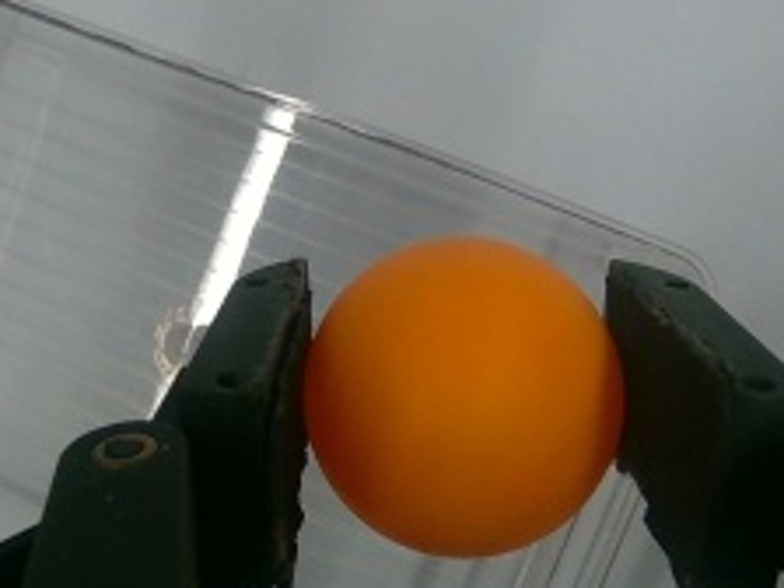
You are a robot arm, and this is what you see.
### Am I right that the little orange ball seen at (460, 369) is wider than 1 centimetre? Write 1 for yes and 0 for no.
1

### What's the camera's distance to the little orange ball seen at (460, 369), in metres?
The camera is 0.073 metres from the little orange ball seen at (460, 369).

